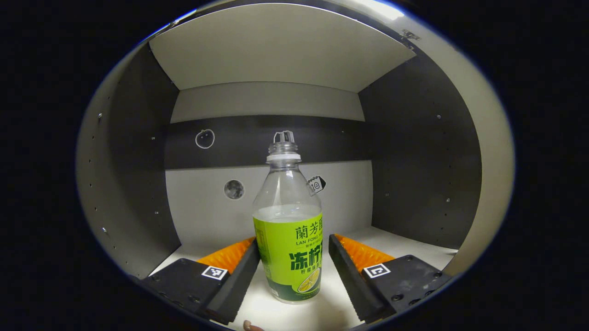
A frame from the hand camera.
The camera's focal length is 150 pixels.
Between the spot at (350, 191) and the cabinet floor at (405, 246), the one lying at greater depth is the spot at (350, 191).
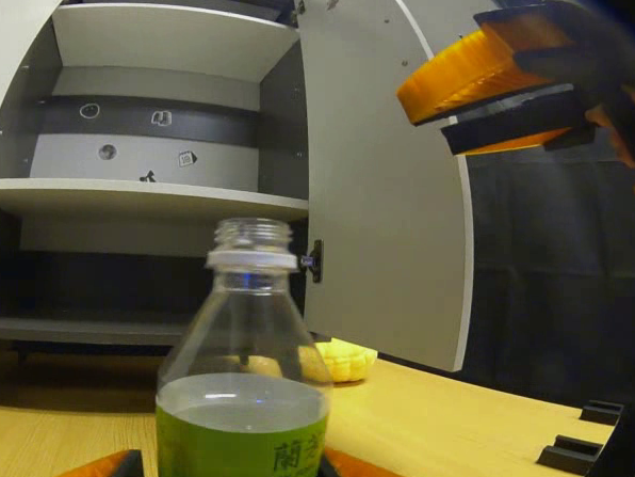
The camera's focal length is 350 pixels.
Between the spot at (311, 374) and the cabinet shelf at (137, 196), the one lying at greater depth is the cabinet shelf at (137, 196).
